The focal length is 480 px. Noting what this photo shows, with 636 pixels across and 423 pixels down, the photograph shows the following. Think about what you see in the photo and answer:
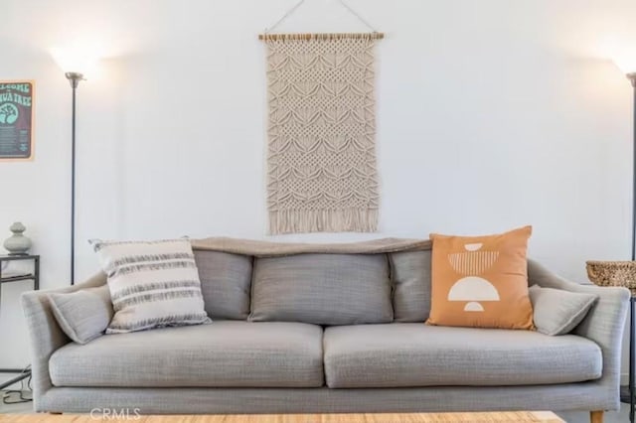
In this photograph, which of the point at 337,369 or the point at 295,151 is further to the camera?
the point at 295,151

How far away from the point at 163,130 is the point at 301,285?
4.08ft

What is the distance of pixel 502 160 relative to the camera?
2.71 metres

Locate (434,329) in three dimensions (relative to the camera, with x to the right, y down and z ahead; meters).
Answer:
(0.50, 0.50, 2.03)

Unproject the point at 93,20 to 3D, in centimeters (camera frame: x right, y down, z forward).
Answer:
(-131, -111, 277)

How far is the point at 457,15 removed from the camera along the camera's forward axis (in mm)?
2717

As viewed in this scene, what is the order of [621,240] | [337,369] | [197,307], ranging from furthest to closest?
[621,240] → [197,307] → [337,369]

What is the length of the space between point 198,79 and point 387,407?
6.62 feet

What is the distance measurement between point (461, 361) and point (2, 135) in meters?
2.77

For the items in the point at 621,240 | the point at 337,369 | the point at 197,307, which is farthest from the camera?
the point at 621,240

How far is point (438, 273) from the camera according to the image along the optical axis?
7.23 ft

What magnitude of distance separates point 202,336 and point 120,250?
61 cm

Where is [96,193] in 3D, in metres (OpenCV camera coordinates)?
(-1.27, -0.11, 2.74)

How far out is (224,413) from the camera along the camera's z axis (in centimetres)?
174

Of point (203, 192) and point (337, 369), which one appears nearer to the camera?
point (337, 369)

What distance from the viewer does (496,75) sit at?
8.89 ft

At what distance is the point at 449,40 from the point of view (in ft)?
8.93

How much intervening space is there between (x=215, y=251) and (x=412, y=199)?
1.14 meters

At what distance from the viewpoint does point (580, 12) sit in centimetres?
271

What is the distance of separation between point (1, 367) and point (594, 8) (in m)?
3.98

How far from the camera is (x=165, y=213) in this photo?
8.96ft

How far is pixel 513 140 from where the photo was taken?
8.88 ft

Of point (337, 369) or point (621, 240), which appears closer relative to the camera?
point (337, 369)
